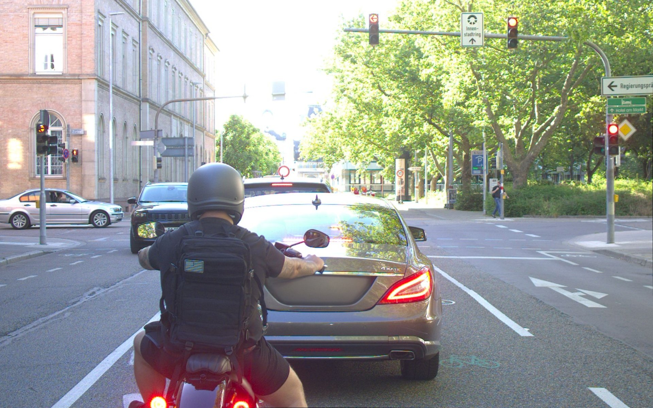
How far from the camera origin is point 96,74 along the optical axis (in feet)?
158

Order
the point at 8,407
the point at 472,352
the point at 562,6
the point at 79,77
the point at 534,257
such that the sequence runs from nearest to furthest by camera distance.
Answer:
1. the point at 8,407
2. the point at 472,352
3. the point at 534,257
4. the point at 79,77
5. the point at 562,6

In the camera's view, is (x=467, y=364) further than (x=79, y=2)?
No

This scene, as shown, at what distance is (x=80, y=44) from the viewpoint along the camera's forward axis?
48297 millimetres

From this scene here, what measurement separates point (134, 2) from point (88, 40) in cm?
725

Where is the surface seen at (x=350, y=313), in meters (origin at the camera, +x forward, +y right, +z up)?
(7.88, 0.18, -0.76)

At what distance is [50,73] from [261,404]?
44.8 m

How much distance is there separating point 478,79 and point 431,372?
47.8 m

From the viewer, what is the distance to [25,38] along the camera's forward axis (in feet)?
158

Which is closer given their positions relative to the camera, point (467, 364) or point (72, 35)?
point (467, 364)

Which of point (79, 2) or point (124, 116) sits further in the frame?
point (124, 116)

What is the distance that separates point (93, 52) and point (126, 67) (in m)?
5.61

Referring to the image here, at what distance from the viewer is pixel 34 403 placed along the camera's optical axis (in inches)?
325

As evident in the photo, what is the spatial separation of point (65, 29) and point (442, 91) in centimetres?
2485

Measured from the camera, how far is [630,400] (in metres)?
8.43

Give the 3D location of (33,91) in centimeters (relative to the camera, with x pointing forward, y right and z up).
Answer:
(4836, -1206, 447)

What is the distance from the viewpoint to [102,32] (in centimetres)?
4822

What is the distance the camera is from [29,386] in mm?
8996

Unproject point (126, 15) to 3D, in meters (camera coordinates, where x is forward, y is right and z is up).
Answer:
(53.37, -9.07, 8.37)

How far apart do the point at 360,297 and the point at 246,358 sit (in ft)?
10.5

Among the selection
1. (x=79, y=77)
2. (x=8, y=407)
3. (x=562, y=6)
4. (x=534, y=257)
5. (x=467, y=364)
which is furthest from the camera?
(x=562, y=6)

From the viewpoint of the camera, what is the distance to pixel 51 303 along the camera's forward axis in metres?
15.4

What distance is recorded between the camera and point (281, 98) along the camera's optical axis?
170 ft
